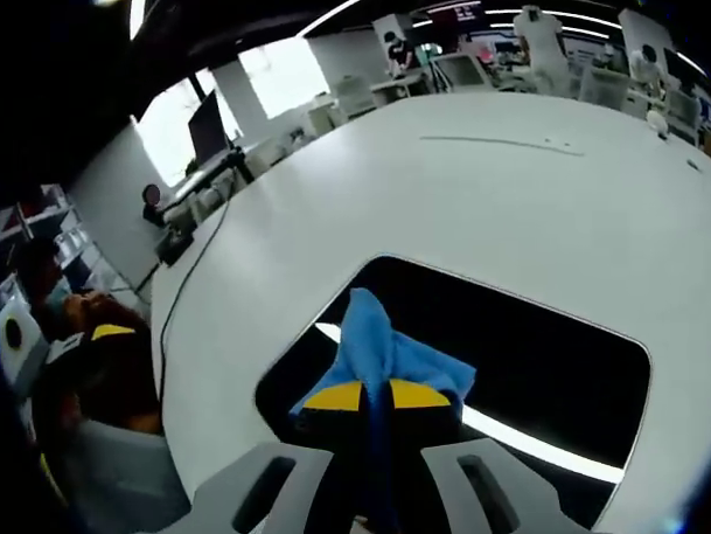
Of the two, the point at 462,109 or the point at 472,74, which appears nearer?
the point at 462,109

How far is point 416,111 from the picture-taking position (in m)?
0.637

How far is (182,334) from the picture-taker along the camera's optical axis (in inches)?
9.77

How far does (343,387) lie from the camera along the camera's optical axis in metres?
0.095

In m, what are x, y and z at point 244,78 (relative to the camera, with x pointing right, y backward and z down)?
(-2.199, -3.401, -3.663)

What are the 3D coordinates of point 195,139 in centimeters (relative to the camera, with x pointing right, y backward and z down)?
(-66.0, -75.5, -52.3)

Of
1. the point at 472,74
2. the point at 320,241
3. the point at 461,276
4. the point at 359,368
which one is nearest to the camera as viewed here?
the point at 359,368

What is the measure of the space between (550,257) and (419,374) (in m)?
0.134

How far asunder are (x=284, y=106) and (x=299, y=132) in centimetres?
66.8

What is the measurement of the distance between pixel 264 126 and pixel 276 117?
30.3 cm

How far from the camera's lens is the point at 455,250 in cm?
18.5

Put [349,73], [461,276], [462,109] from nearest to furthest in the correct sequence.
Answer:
[461,276] → [462,109] → [349,73]

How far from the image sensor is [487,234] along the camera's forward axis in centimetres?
18.4

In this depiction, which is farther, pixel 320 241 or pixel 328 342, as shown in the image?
pixel 320 241

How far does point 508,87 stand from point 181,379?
2.273m

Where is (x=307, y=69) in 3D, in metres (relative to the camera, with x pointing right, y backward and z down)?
(-1.051, -3.885, -4.144)

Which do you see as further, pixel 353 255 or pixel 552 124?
pixel 552 124

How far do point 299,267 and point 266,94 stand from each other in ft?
17.007

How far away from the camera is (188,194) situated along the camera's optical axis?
61.0 centimetres

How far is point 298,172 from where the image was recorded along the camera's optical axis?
522mm

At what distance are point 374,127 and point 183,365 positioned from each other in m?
0.685

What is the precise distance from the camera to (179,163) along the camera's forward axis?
10.513 ft

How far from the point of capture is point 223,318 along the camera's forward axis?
23.6cm
